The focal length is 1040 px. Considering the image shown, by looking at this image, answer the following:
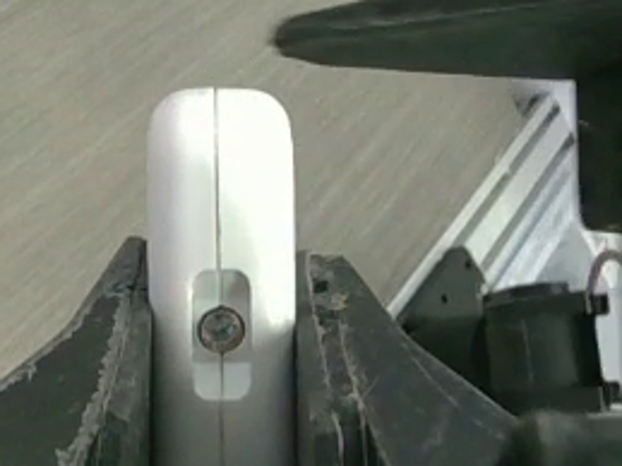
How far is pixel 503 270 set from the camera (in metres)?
0.794

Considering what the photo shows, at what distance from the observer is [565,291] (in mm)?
596

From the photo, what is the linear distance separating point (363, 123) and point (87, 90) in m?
0.226

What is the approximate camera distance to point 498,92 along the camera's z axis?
84.0 centimetres

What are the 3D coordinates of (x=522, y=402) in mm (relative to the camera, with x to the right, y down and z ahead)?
(116, 92, 592)

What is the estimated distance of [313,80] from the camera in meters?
0.678

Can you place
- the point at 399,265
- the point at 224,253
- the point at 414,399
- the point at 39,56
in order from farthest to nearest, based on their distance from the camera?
the point at 399,265, the point at 39,56, the point at 224,253, the point at 414,399

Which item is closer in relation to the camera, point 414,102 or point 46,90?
point 46,90

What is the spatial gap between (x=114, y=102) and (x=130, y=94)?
1.3 centimetres

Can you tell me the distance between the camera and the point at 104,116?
21.61 inches

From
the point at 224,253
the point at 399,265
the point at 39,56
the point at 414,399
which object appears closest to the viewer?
the point at 414,399

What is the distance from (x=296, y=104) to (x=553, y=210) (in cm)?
29.7

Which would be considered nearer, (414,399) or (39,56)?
(414,399)

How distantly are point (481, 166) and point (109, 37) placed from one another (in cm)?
34.7

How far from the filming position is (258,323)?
0.116 metres

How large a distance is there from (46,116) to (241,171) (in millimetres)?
426

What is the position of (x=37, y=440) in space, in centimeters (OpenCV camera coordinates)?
(-2.0, 1.5, 7.7)

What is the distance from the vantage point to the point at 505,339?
1.989ft

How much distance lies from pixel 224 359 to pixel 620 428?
0.082 m

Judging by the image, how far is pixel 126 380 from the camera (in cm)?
9.4

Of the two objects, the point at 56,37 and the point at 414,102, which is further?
the point at 414,102

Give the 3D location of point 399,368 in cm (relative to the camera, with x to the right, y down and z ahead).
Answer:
(0.8, 1.2, 9.4)

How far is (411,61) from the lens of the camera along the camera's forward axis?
0.223 m
